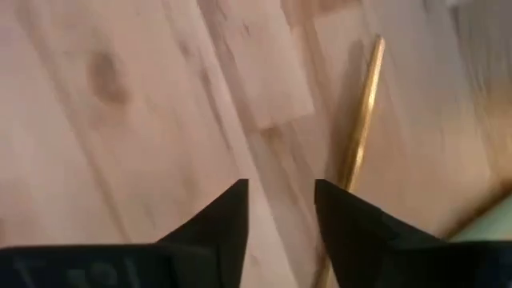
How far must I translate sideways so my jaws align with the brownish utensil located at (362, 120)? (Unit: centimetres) 4.8 to the right
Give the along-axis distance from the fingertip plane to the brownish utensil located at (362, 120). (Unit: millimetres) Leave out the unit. 50
